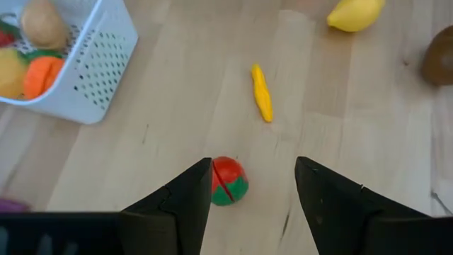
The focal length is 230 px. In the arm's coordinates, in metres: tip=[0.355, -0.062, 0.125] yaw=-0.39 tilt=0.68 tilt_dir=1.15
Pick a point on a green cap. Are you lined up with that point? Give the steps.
Green cap: at (228, 180)
Going straight down, the gripper lands at: (238, 186)
Error right in the picture ≈ -0.009 m
Error up in the picture ≈ 0.005 m
Picture right, in the arm's axes = (cos(yaw), sin(yaw)) = (cos(-0.39), sin(-0.39)) = (0.925, -0.380)
Picture up, in the arm's axes = (-sin(yaw), cos(yaw)) = (0.380, 0.925)
Move = error right × picture right + error up × picture up = -0.009 × (0.925, -0.380) + 0.005 × (0.380, 0.925) = (-0.006, 0.008) m
New position = tip + move = (0.355, -0.062) + (-0.006, 0.008) = (0.349, -0.054) m
Length of the move = √((-0.006)² + 0.008²) = 0.010 m
Lined up (within 0.02 m)? 0.010 < 0.02, so yes
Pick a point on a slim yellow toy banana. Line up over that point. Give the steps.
Slim yellow toy banana: at (262, 93)
Going straight down, the gripper lands at: (238, 186)
Error right in the picture ≈ 0.029 m
Error up in the picture ≈ 0.101 m
Picture right, in the arm's axes = (cos(yaw), sin(yaw)) = (cos(-0.39), sin(-0.39)) = (0.925, -0.380)
Picture up, in the arm's axes = (-sin(yaw), cos(yaw)) = (0.380, 0.925)
Move = error right × picture right + error up × picture up = 0.029 × (0.925, -0.380) + 0.101 × (0.380, 0.925) = (0.065, 0.082) m
New position = tip + move = (0.355, -0.062) + (0.065, 0.082) = (0.420, 0.020) m
Length of the move = √(0.065² + 0.082²) = 0.105 m
Lined up before the move (within 0.02 m)? 0.105 ≥ 0.02, so no
